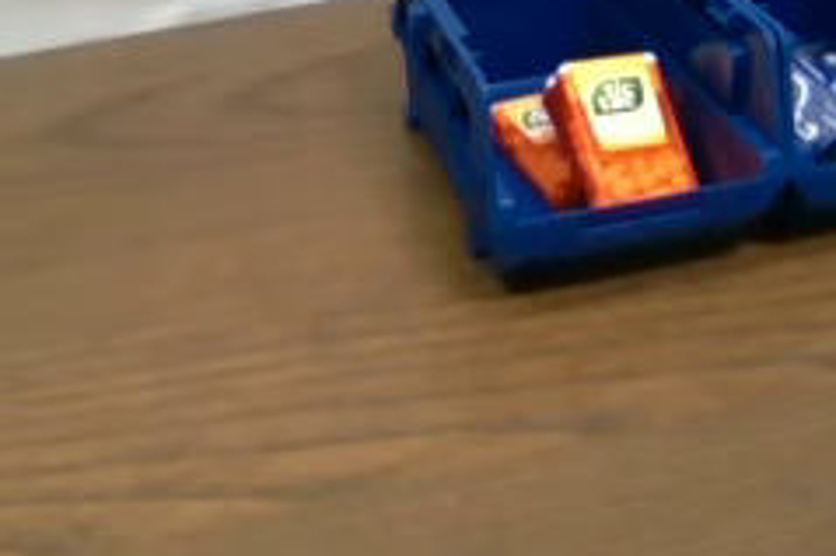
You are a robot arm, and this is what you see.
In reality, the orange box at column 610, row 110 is 3.8 centimetres wide.
